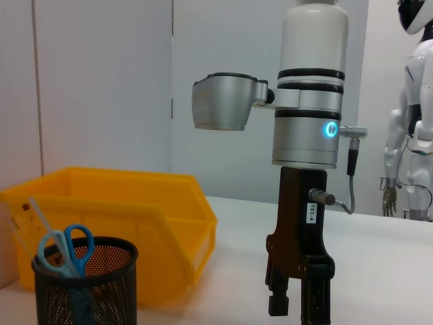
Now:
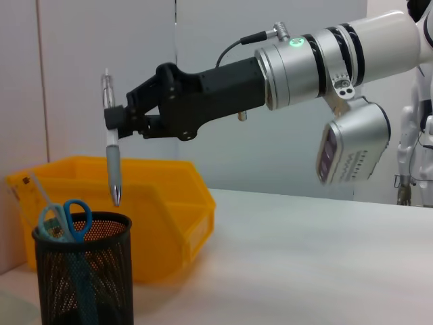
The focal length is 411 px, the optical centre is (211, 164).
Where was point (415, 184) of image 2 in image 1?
[400, 187]
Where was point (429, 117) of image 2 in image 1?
[418, 122]
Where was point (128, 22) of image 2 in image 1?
[125, 25]
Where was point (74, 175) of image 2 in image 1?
[69, 186]
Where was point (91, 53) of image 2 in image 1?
[87, 59]
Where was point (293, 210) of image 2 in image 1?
hidden
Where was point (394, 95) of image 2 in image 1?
[382, 97]
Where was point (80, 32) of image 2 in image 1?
[77, 36]
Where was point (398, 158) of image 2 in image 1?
[385, 161]
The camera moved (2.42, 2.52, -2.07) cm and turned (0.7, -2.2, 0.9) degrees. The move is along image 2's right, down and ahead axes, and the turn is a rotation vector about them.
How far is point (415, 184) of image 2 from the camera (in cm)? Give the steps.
In image 1: (400, 187)
Lens distortion: small
Without the rotation = (400, 187) rotated by (-0.7, 2.2, -0.9) degrees = (420, 189)
Shift in x = 420 − 415 = 5 px, too small to triangulate
Depth ≈ 219.9 cm
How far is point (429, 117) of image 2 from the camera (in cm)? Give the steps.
In image 1: (418, 122)
Lens distortion: small
Without the rotation = (418, 122) rotated by (-0.7, 2.2, -0.9) degrees = (437, 123)
Shift in x = 437 − 429 = 8 px, too small to triangulate
Depth ≈ 171.5 cm
